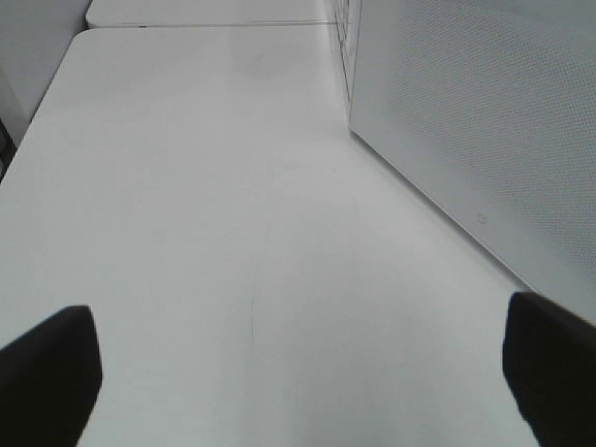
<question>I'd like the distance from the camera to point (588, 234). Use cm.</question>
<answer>About 33.9 centimeters.</answer>
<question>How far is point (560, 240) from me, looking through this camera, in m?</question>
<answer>About 0.362 meters.</answer>
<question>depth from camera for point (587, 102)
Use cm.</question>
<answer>About 29.9 centimeters.</answer>
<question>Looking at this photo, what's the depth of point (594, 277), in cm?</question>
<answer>About 35.2 centimeters.</answer>
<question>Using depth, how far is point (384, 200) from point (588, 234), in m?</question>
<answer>About 0.180 meters.</answer>
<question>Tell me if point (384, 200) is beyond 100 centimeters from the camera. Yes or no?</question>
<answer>No.</answer>
